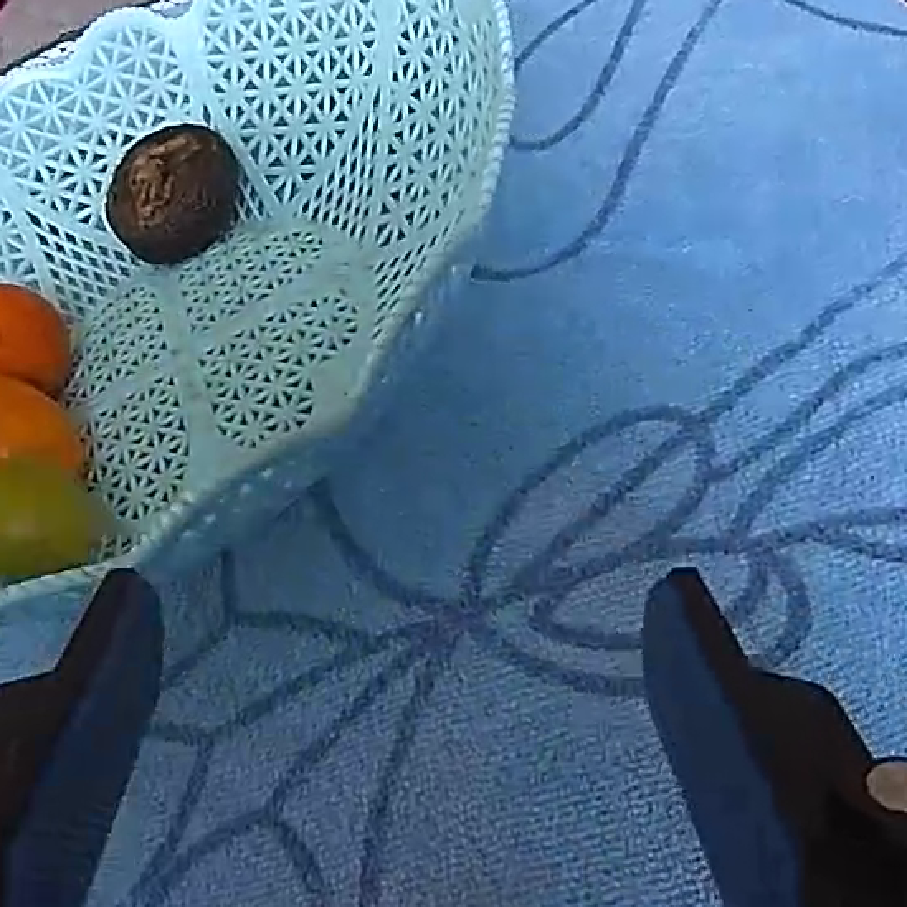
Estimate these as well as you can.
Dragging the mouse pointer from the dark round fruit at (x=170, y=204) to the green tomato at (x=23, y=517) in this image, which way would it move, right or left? Left
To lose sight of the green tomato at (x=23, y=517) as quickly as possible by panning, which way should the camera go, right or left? Right
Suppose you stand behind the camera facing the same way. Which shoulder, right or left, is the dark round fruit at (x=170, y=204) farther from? Right
